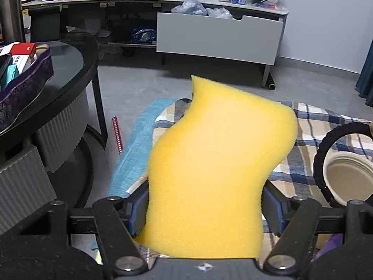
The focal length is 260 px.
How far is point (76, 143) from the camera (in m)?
0.55
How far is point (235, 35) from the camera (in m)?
1.09
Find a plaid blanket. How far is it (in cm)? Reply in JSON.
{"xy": [308, 119], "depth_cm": 47.7}
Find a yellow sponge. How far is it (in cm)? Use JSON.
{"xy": [218, 178], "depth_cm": 11.3}
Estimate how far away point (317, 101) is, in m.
1.32
